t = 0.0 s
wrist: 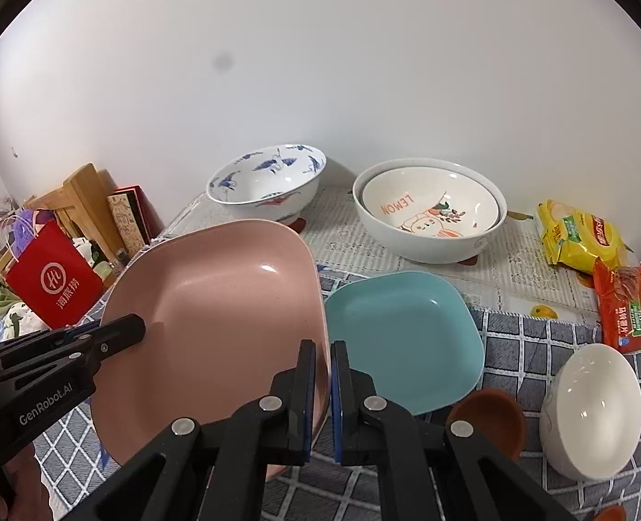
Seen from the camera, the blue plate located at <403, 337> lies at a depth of 25.7 centimeters.
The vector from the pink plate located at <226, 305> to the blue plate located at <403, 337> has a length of 17.4 centimeters.
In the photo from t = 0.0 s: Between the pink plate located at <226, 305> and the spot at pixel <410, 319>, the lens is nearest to the pink plate located at <226, 305>.
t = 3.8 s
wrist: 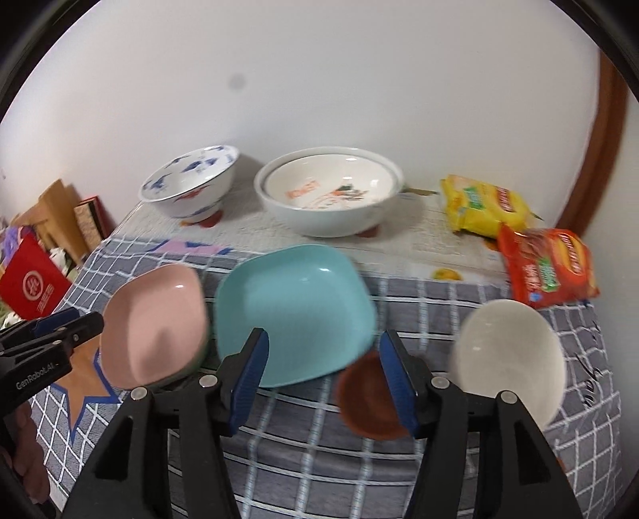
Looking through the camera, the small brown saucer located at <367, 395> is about 18.3 centimeters away.
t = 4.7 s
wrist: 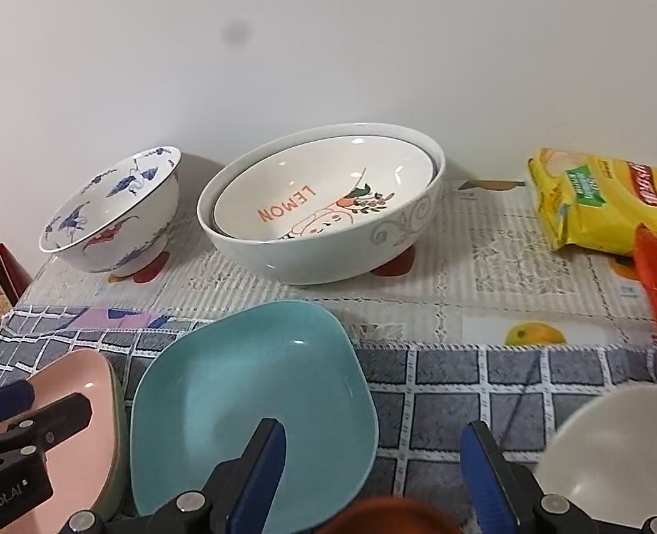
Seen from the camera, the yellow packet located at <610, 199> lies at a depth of 23.8 centimeters.
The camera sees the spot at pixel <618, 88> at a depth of 27.4 centimeters.
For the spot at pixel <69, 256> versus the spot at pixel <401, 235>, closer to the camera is the spot at pixel <401, 235>.
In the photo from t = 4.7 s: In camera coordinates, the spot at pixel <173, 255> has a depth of 38.4 centimeters.
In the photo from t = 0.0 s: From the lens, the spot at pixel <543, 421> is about 14.3 centimeters away.
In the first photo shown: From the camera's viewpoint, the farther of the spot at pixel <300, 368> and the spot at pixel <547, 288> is the spot at pixel <547, 288>.
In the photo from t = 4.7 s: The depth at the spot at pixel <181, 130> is 41.2 centimeters.
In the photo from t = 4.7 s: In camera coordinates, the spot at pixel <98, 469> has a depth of 19.6 centimeters.
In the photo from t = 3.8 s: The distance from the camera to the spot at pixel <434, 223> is 34.0 centimeters.
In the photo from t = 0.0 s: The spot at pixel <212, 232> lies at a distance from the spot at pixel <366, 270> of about 20.3 centimeters.
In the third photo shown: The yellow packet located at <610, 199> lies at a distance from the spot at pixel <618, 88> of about 15.1 centimeters.
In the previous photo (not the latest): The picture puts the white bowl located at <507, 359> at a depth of 17.7 centimeters.
